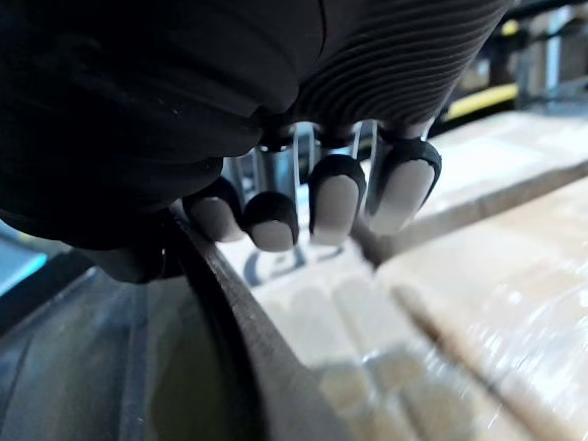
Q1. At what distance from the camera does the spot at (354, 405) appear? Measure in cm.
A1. 9.0 cm.

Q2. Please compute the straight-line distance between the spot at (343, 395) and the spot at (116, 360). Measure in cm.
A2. 8.6 cm.

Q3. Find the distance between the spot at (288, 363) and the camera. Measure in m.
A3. 0.083 m.

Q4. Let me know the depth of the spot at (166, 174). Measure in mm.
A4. 63 mm.

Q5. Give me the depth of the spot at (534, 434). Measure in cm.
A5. 7.2 cm.

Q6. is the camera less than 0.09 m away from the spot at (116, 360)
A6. Nope.

